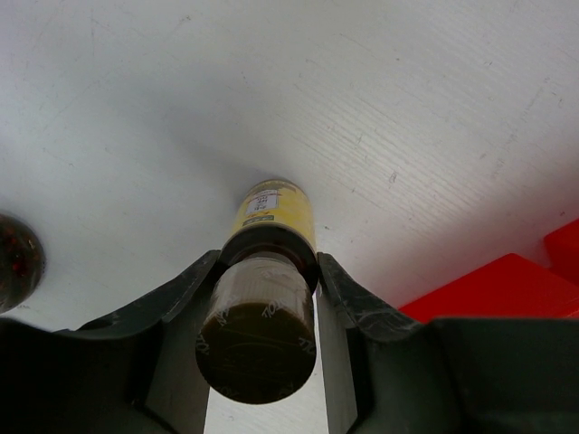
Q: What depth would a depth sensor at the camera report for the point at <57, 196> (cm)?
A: 22.7
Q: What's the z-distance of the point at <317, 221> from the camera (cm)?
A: 22.9
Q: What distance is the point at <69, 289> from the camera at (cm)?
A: 24.2
